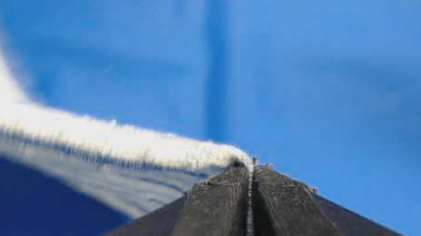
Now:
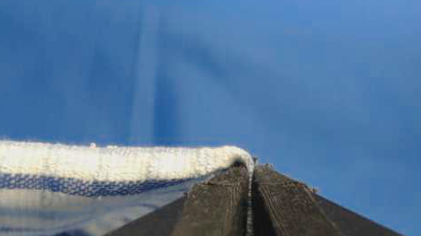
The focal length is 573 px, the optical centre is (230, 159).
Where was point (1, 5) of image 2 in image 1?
out of view
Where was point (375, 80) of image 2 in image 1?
out of view
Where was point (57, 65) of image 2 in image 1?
out of view
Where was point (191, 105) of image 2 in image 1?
out of view
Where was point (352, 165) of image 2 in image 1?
out of view
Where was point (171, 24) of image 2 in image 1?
out of view
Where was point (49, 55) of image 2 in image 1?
out of view
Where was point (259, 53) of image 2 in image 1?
out of view
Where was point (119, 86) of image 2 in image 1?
out of view
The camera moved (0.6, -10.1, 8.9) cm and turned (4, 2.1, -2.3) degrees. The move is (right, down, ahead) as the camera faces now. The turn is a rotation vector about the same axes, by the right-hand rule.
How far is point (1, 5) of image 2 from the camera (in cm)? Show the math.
Match in image 1: out of view, so can't triangulate
Estimated depth ≈ 30.8 cm
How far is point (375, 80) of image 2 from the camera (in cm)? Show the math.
Match in image 1: out of view, so can't triangulate
Estimated depth ≈ 35.6 cm
